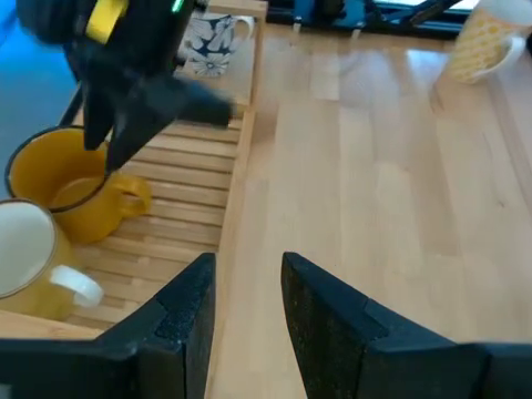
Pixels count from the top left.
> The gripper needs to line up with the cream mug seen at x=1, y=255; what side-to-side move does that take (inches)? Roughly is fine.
7 inches left
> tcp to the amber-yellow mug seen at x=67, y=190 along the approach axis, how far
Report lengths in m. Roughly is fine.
approximately 0.31 meters
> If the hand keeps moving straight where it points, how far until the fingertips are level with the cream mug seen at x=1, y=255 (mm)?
approximately 171 millimeters
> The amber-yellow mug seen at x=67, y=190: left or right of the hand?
left
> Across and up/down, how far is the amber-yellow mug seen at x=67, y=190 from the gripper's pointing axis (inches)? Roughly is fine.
7 inches left, 3 inches down
